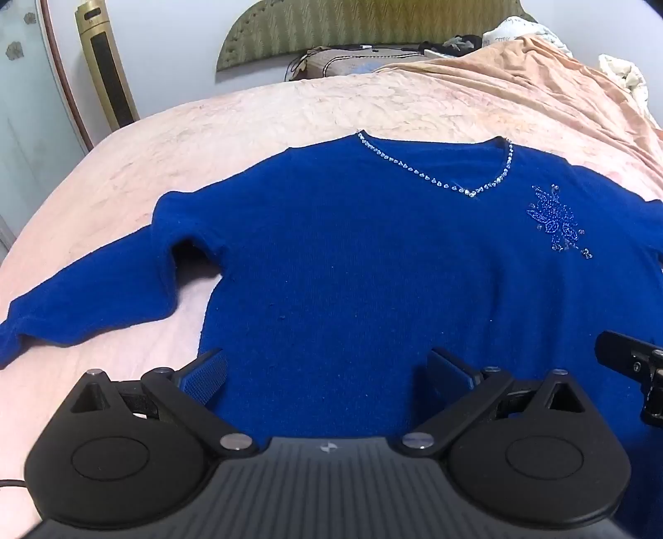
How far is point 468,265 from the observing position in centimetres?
20.6

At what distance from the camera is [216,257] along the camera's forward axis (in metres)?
0.214

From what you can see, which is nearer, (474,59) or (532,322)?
(532,322)

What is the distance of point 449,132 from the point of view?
1.214 feet

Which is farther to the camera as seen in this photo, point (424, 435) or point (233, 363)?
point (233, 363)

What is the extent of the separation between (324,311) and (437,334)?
0.071 m

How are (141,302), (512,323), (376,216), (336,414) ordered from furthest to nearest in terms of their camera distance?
(376,216), (141,302), (512,323), (336,414)

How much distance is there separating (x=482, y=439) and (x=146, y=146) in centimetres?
60.7

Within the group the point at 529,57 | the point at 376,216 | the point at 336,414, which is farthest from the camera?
the point at 529,57

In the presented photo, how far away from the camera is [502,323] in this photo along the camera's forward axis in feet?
0.559

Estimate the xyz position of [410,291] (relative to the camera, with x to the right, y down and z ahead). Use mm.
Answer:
(53, 10, 196)

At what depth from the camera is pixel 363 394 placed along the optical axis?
15.4 cm

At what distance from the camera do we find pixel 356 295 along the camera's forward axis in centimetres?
19.8

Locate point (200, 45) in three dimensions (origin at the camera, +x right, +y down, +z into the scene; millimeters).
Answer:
(-577, -1037, 1023)

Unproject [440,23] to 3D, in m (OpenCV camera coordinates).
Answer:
(0.597, -1.342, 1.160)

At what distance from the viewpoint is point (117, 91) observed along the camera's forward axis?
854 mm

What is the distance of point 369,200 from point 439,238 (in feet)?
0.242

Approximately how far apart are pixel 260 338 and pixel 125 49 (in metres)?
1.553

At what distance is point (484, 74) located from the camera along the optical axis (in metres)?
0.544

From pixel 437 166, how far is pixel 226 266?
0.770 ft

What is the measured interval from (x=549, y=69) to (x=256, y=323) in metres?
0.871

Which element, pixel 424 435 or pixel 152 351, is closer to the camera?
pixel 424 435

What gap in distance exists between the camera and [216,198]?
29.3cm
